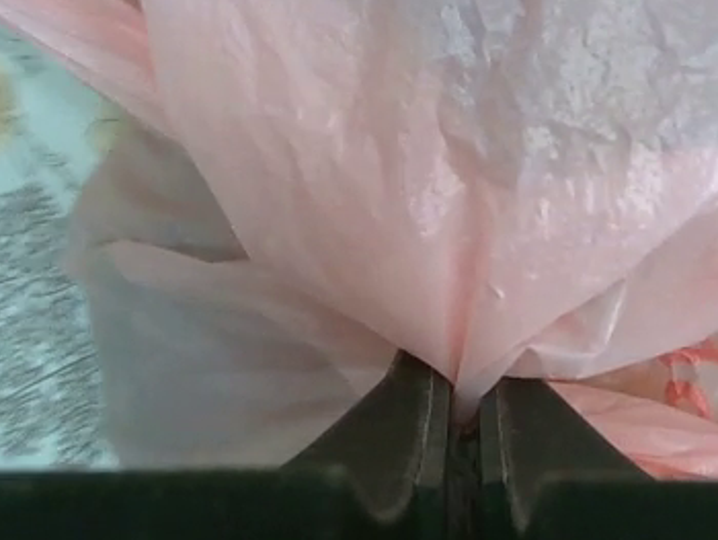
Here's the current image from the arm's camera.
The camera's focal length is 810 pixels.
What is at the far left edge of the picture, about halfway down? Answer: It is a pale green-blue surface with grey, streaky markings.
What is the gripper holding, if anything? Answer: A thin plastic bag
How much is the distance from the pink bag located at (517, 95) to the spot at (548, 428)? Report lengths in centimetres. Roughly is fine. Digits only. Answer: 4
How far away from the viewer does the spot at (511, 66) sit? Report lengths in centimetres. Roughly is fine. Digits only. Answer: 11
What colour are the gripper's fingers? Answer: Black or dark grey
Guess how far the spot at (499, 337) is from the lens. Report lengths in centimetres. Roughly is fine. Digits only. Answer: 11
